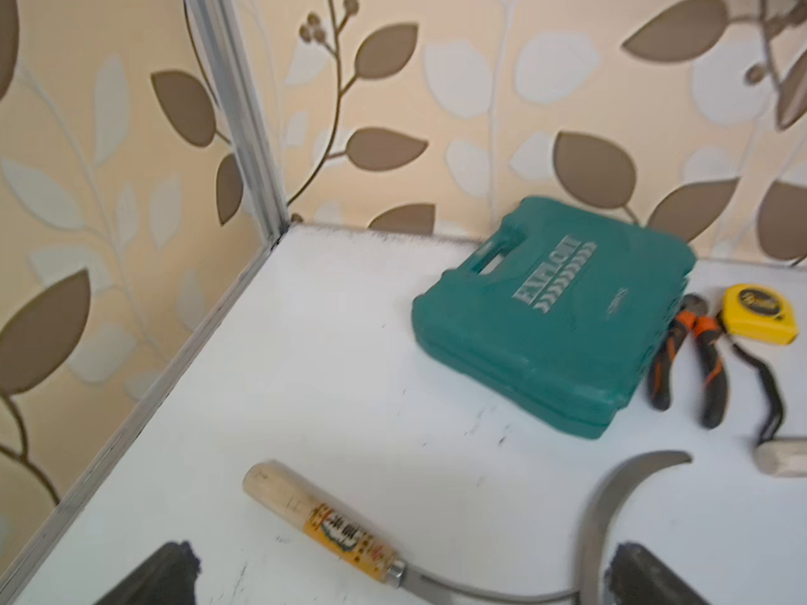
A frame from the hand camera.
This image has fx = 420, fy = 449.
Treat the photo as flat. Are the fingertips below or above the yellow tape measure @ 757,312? Below.
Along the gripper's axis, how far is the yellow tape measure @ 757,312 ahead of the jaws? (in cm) Approximately 29.5 centimeters.
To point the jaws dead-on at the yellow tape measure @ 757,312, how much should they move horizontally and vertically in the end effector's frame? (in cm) 32.9 centimeters to the right and 8.0 centimeters down.
